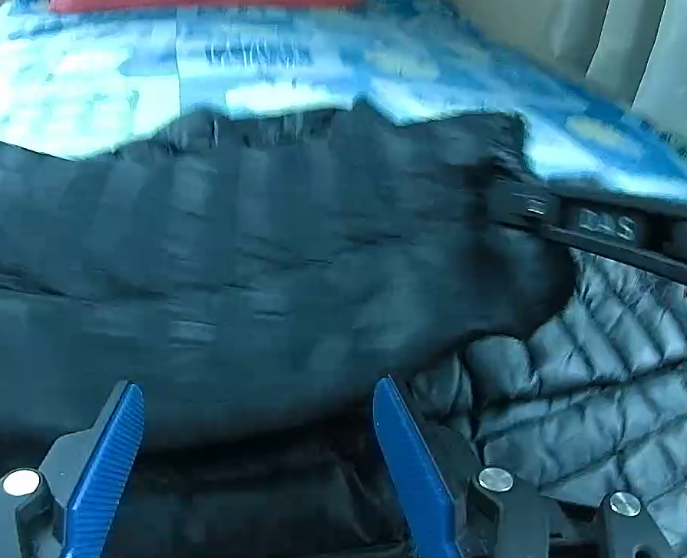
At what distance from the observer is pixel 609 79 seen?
705 mm

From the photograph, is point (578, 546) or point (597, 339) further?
point (597, 339)

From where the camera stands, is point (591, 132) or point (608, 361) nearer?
point (608, 361)

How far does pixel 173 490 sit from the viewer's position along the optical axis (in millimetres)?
147

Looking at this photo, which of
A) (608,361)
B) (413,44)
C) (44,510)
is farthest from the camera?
(413,44)

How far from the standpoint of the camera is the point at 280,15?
889 mm

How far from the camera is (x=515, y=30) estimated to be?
110.7 cm

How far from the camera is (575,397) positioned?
0.694 ft

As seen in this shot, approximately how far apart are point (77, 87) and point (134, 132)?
0.580ft

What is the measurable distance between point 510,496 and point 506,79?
83.8 cm

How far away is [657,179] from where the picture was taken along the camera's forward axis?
540mm

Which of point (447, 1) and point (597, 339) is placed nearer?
point (597, 339)

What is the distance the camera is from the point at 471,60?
2.710 feet

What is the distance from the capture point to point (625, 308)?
0.271 meters

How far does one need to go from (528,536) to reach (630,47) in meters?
0.869

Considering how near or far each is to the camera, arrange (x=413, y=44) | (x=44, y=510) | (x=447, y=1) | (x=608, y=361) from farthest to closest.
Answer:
(x=447, y=1), (x=413, y=44), (x=608, y=361), (x=44, y=510)

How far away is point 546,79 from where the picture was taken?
2.752 feet

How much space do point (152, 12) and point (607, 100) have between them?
98.2 cm

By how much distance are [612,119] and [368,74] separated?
462 millimetres

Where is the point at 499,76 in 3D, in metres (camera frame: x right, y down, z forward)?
(0.296, -0.359, 0.766)

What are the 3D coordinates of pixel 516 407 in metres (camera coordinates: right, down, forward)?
(0.083, 0.059, 0.205)

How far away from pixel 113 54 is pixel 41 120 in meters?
0.267

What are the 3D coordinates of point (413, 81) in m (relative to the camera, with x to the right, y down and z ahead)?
(0.107, -0.276, 0.621)
